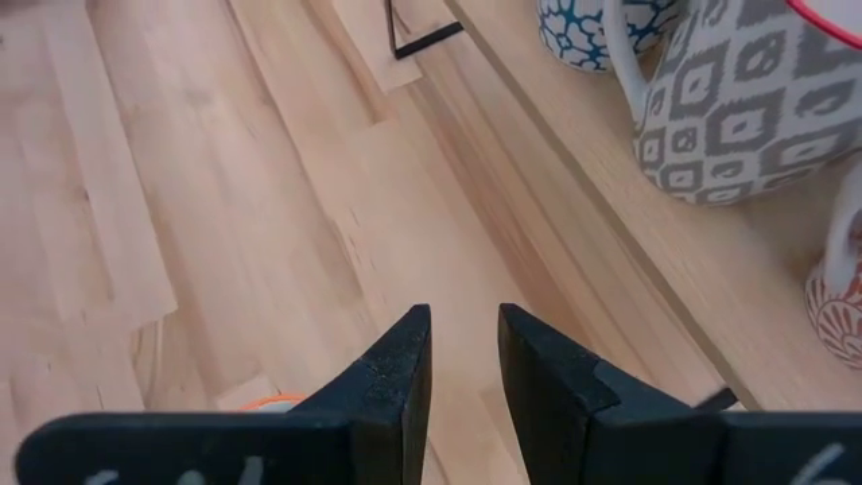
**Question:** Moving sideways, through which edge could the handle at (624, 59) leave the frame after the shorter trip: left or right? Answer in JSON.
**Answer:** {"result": "right"}

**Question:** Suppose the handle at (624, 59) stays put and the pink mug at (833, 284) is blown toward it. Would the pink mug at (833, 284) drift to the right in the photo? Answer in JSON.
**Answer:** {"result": "no"}

